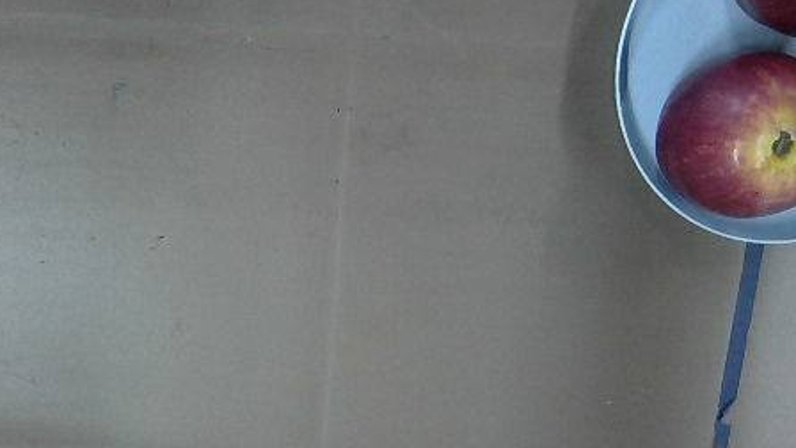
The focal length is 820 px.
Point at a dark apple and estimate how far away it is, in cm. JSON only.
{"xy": [754, 125], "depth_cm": 37.4}
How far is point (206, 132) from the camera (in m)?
0.437
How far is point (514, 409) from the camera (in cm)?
47.3
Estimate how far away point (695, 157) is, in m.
0.394
